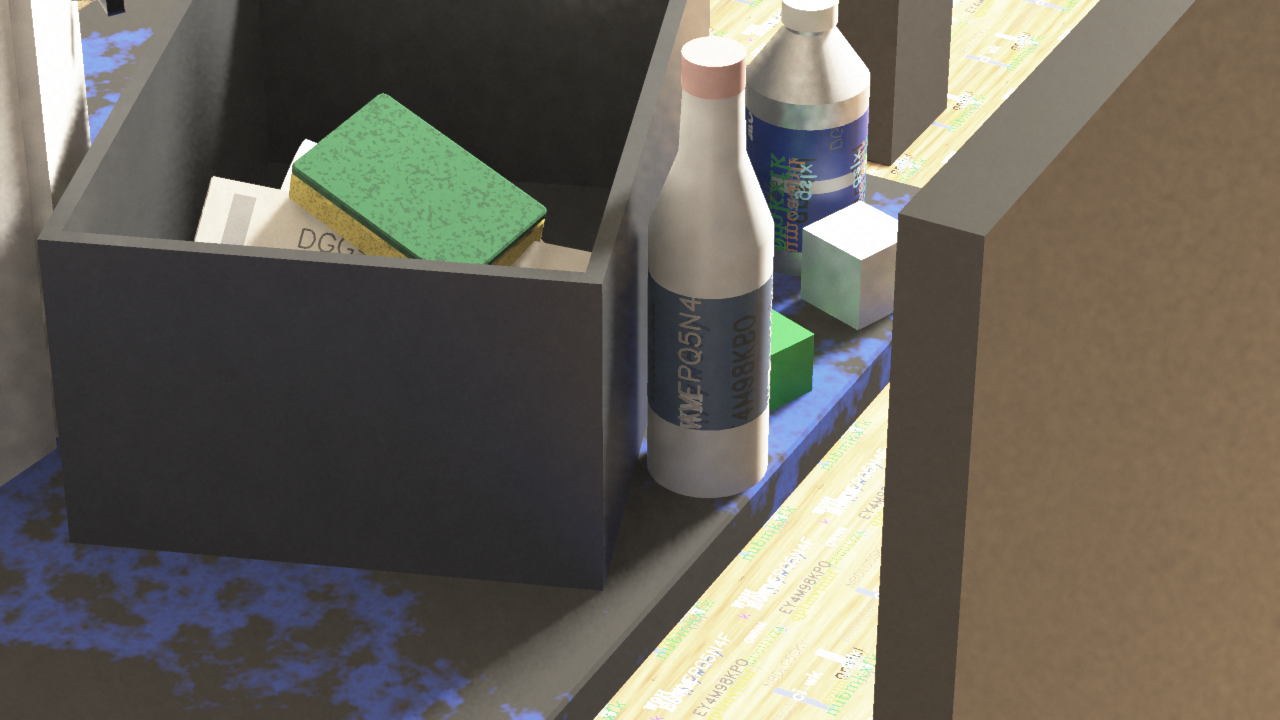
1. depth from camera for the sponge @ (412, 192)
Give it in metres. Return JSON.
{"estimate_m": 1.65}
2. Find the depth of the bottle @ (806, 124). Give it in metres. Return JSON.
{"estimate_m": 1.80}
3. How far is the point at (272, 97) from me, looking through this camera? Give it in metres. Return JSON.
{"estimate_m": 1.92}
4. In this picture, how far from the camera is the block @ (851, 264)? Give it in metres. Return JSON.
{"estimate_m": 1.79}
